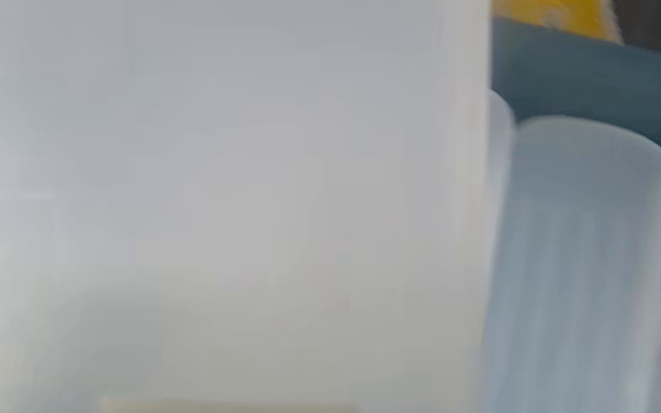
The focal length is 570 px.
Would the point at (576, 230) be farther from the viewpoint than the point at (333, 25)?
yes
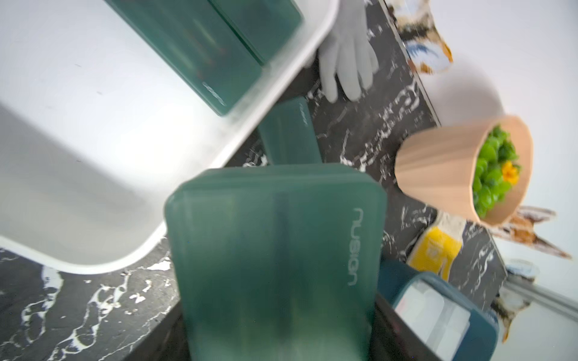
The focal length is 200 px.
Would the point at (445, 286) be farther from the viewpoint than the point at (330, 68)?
yes
